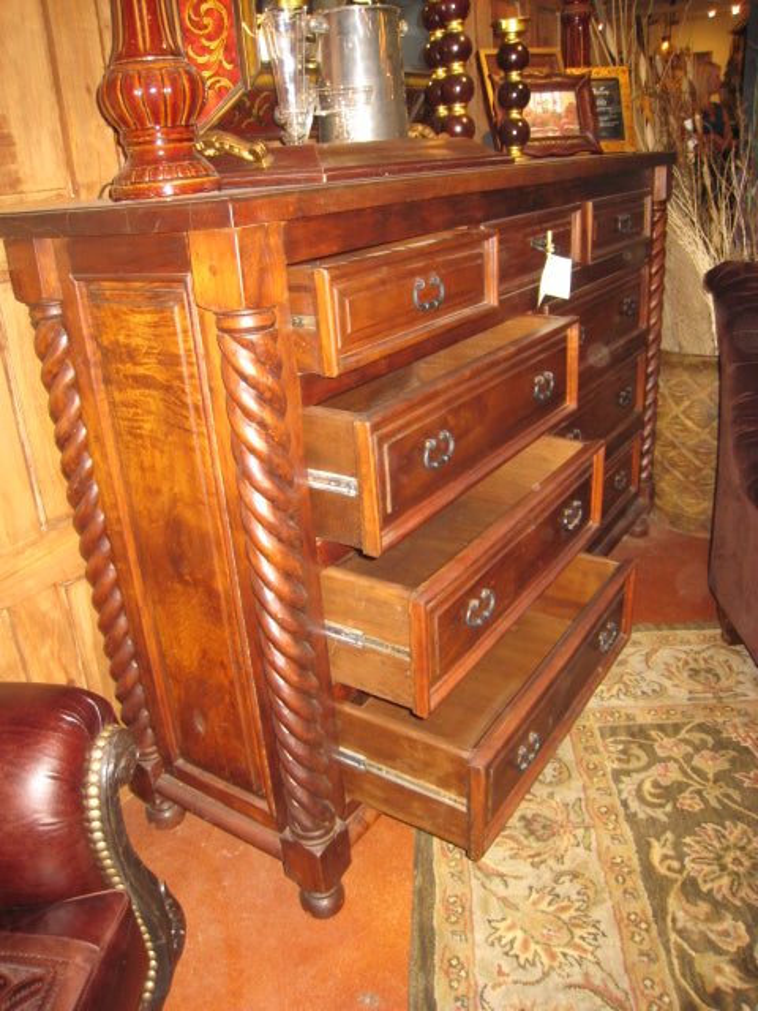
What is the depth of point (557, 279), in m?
1.722
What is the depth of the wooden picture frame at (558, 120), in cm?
223.8
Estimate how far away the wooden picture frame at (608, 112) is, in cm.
251.8
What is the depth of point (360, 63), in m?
1.576
